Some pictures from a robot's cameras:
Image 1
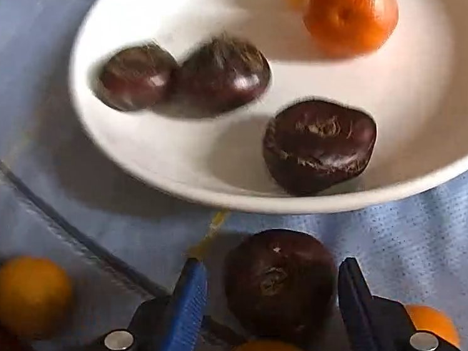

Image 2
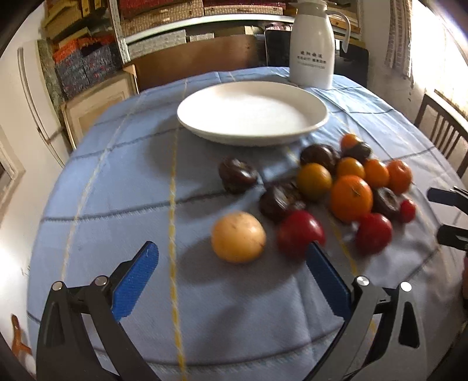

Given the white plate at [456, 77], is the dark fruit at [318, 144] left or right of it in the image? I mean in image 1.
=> left
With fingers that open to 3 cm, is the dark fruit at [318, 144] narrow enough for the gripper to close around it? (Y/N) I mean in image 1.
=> N
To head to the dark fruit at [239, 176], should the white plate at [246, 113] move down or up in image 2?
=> down
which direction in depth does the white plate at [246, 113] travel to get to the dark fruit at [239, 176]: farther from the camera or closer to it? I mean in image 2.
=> closer
